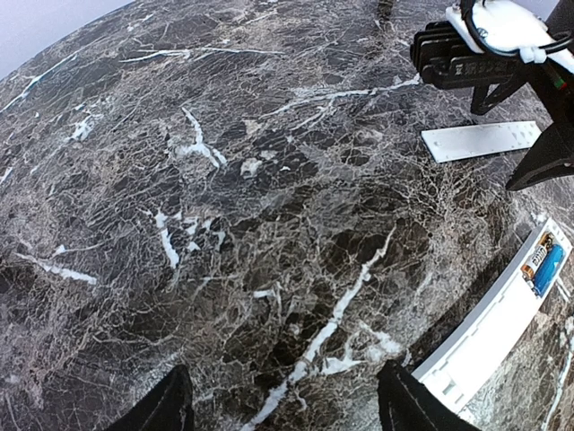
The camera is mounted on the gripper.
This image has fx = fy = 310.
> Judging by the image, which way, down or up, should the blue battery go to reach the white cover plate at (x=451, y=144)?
Up.
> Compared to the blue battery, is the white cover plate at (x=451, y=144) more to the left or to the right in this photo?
Left.
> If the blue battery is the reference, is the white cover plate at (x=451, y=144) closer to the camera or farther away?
Farther.
